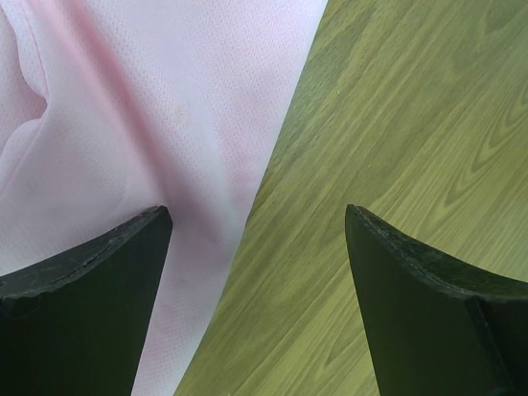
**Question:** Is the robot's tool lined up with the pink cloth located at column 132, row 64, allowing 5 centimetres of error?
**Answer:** No.

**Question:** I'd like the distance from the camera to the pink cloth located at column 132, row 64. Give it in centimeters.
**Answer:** 12.3

